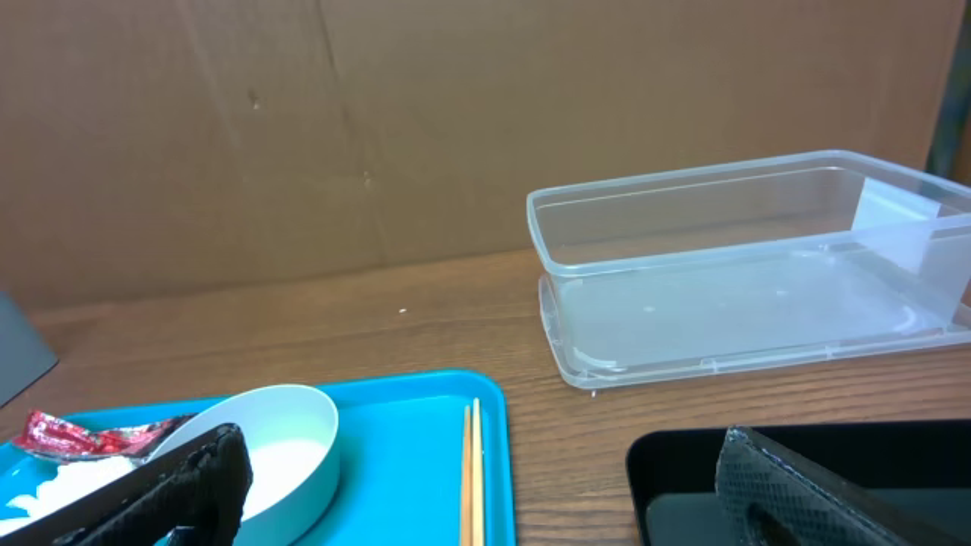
Taking rightward in the camera view as positive, is the sideways position of the red wrapper minus that of the gripper negative or positive?
Answer:
negative
If the bowl seen at [284, 414] were pushed to the right in the image, would it end up nearer the photo's centre?
Answer:
yes
